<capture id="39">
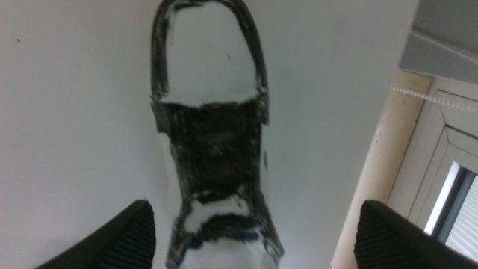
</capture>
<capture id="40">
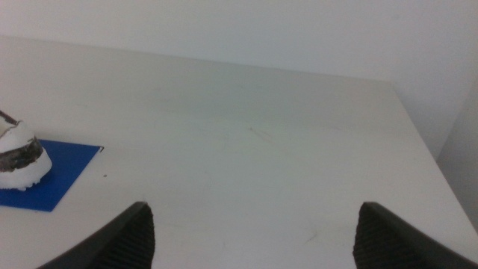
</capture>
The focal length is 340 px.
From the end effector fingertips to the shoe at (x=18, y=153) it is 28.2 centimeters.
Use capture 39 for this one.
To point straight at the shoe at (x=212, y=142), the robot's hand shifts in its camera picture up.
